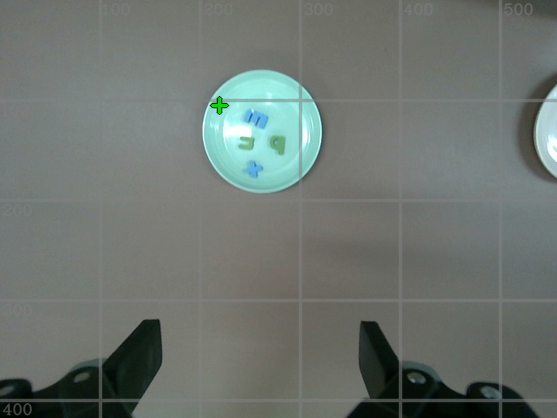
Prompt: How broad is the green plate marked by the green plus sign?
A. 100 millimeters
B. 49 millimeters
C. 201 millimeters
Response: C. 201 millimeters

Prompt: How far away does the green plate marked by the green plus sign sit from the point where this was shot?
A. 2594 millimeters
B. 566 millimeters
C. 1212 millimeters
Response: B. 566 millimeters

